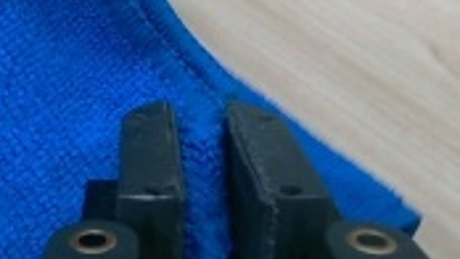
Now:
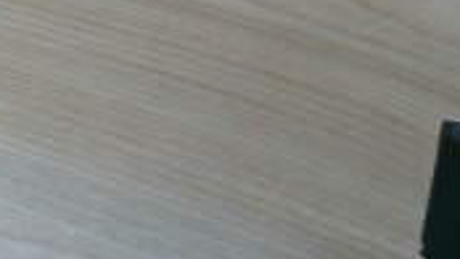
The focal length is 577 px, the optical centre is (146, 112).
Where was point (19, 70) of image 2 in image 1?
out of view
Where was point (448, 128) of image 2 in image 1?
on the gripper
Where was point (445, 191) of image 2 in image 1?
on the gripper
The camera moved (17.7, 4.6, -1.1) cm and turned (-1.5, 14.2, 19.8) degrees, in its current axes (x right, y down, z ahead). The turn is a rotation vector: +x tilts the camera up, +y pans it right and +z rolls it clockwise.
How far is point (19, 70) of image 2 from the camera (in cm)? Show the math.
In image 1: out of view, so can't triangulate
Depth by eye ≈ 15.7 cm
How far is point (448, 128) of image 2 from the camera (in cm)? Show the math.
In image 1: it moves with the camera, so can't triangulate
Depth by eye ≈ 8.8 cm
